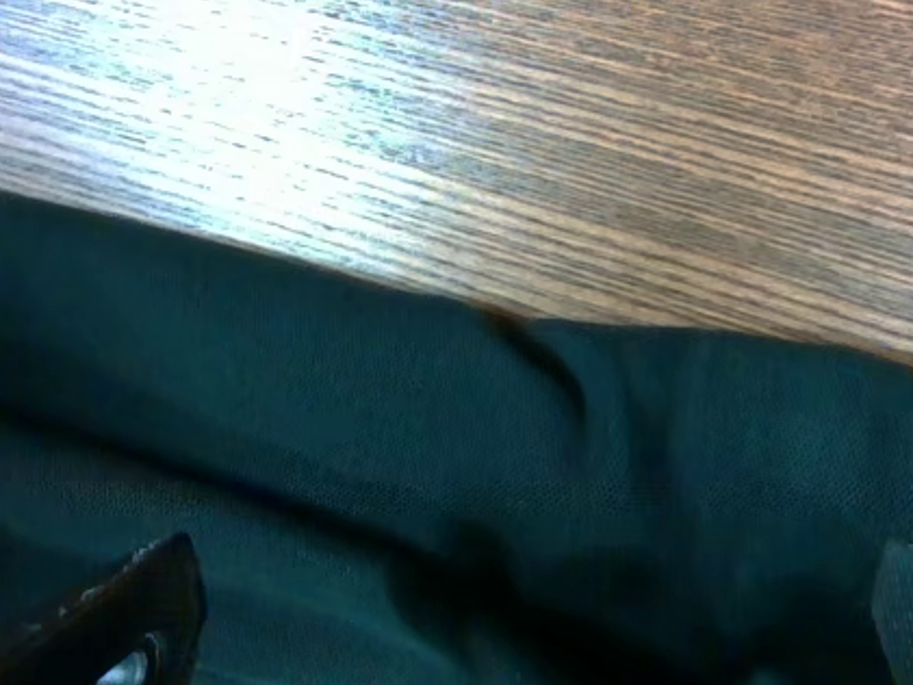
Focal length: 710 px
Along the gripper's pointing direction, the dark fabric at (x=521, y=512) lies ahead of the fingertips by 1.6 inches.
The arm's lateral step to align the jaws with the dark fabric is 0.3 inches left.
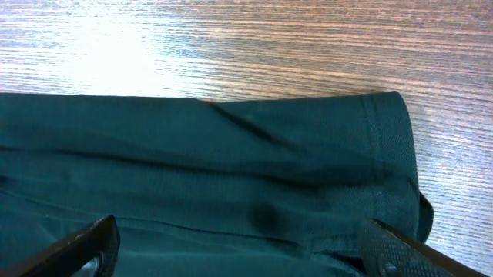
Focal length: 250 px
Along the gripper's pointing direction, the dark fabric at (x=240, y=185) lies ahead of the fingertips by 2.6 inches.
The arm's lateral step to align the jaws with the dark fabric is 0.1 inches left.
